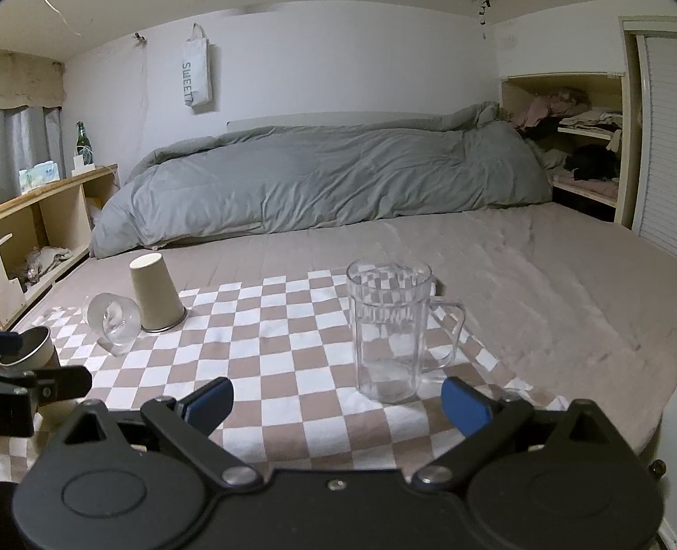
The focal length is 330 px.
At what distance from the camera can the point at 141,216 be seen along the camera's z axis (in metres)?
0.985

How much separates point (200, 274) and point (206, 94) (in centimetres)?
83.2

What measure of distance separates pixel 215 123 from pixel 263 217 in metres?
0.594

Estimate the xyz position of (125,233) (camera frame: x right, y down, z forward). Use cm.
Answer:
(-73.4, -15.4, 97.0)

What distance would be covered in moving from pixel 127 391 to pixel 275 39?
1443 mm

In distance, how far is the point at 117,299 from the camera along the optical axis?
396 mm

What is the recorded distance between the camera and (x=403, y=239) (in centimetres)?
94.2

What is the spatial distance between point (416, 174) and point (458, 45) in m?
0.850

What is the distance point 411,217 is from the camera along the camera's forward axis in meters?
1.145

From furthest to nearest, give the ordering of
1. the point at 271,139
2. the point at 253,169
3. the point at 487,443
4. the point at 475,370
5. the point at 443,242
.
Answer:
the point at 271,139 > the point at 253,169 > the point at 443,242 > the point at 475,370 > the point at 487,443

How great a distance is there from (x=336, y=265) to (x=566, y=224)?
2.767 feet

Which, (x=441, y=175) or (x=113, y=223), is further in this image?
(x=441, y=175)

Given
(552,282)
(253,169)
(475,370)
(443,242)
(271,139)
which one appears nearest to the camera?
(475,370)

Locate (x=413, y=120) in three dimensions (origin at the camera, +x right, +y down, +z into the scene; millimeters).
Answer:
(332, -696, 1354)

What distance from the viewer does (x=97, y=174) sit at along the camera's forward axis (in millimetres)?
1071

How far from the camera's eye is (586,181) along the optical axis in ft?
3.553

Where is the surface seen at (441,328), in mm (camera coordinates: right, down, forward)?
(133, 68, 411)

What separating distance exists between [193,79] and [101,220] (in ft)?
2.186

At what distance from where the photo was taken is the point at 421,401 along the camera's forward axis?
0.987 ft

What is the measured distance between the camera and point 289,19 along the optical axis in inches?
44.58

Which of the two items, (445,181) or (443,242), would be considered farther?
(445,181)

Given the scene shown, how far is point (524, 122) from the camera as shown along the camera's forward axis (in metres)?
1.290

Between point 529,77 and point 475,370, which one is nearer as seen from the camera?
point 475,370
